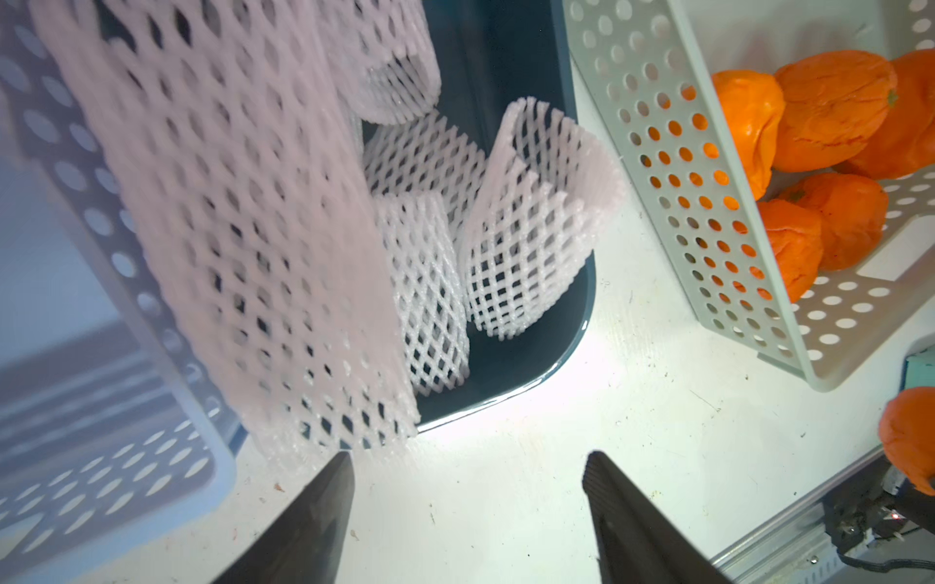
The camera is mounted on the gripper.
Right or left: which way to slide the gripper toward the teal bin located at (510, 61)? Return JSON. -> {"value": "right"}
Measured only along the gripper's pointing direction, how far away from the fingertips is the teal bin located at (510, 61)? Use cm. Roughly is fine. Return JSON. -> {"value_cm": 14}
